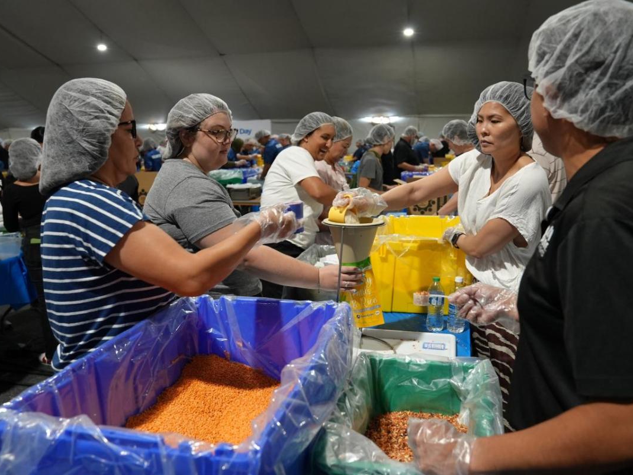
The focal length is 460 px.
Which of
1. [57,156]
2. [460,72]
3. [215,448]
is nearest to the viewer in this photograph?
[215,448]

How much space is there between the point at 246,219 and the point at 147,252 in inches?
15.9

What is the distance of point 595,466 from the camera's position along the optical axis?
0.71 metres

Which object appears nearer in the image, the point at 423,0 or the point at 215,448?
the point at 215,448

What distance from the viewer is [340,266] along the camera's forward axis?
156cm

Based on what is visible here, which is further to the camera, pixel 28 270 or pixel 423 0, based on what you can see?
pixel 423 0

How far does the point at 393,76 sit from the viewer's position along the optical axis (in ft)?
44.0

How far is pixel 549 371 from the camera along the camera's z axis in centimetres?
87

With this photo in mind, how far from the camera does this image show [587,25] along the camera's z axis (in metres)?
0.84

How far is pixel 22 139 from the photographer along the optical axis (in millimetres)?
4009

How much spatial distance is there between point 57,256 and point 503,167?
178cm

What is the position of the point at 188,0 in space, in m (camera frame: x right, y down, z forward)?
(-2.98, -5.48, 10.65)

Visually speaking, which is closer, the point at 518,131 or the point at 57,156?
the point at 57,156

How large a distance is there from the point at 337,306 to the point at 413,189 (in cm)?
131

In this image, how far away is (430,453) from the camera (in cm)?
86

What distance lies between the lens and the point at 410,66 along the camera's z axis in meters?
12.8

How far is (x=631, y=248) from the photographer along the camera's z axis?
680 mm

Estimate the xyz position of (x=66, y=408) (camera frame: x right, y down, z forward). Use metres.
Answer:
(-0.55, 0.38, 1.01)

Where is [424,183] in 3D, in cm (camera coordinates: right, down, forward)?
(59, -29, 251)

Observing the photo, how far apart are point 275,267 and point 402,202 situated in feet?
3.35

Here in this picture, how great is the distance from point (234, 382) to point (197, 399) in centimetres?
12

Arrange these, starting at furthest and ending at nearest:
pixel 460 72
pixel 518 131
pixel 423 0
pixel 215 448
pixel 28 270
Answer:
pixel 460 72
pixel 423 0
pixel 28 270
pixel 518 131
pixel 215 448

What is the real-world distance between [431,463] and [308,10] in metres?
11.3
